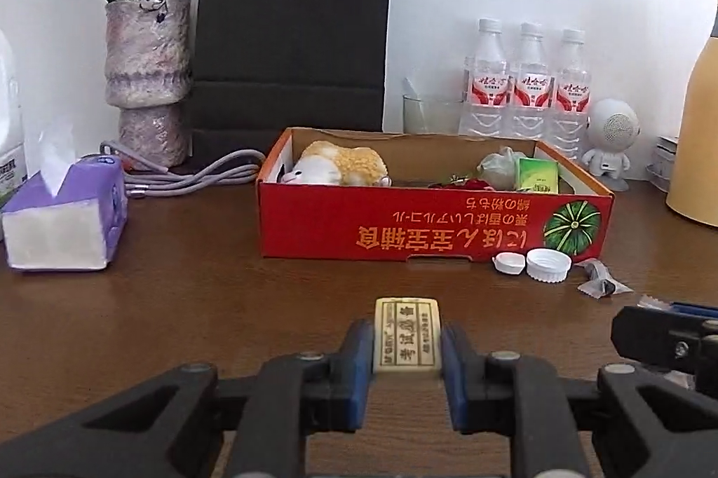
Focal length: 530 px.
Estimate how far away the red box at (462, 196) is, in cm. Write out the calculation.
True size ~ 32.1 cm
Opposite edges: (257, 191), (612, 201)
Size in pixels = sqrt((612 - 257)**2 + (201 - 191)**2) = 355 px
Distance from the camera = focal length * true size / size in pixels = 530 * 32.1 / 355 = 47.9 cm
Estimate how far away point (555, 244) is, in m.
0.478
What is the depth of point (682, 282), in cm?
46.3
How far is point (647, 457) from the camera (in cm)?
6.3
